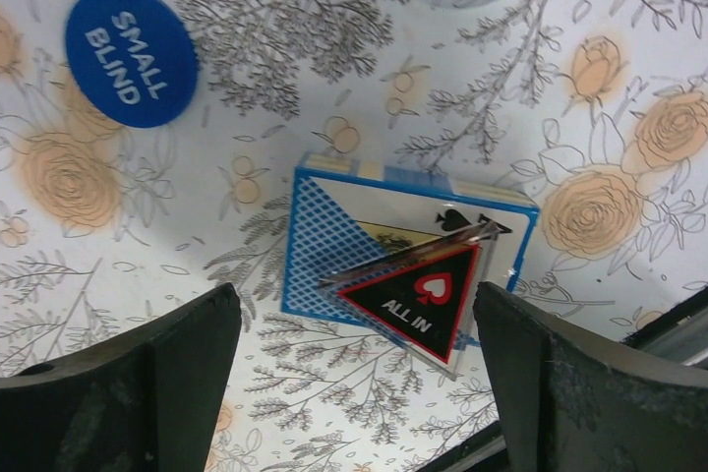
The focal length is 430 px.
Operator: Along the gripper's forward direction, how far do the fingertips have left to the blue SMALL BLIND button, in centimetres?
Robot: 6.9 cm forward.
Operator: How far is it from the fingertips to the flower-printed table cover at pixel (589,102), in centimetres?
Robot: About 10.9 cm straight-line.
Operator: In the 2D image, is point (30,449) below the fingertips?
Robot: Yep.
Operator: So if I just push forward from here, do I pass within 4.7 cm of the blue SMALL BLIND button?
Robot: nope
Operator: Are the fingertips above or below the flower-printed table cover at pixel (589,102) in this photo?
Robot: The fingertips appear below the flower-printed table cover at pixel (589,102) in the photo.
